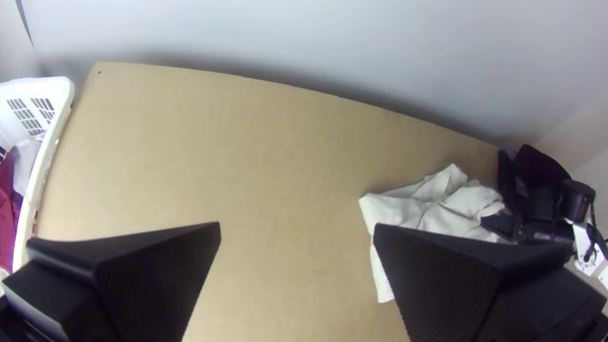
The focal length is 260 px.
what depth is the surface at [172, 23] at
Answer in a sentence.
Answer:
The distance between the camera and the surface at [172, 23] comes out to 0.426m.
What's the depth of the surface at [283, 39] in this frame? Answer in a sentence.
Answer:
From the lens, the surface at [283, 39] is about 0.485m away.
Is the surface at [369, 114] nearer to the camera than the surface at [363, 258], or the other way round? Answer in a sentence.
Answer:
Comparing the surface at [363, 258] with the surface at [369, 114], the nearer to the camera is the surface at [363, 258].
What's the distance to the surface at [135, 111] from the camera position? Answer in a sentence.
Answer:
The depth of the surface at [135, 111] is 0.343m.
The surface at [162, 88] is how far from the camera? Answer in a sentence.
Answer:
The range from the camera to the surface at [162, 88] is 0.373m.
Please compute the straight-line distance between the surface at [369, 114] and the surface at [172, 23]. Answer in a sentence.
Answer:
The segment joining the surface at [369, 114] and the surface at [172, 23] has a length of 0.450m.
